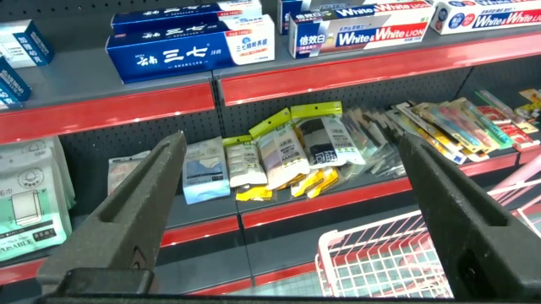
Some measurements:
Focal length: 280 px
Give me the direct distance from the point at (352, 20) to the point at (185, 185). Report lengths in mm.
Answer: 534
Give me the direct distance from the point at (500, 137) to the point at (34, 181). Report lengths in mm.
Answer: 1280
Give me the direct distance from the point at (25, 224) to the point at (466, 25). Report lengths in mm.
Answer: 1017
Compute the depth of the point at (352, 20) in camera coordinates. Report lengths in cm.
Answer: 40.2
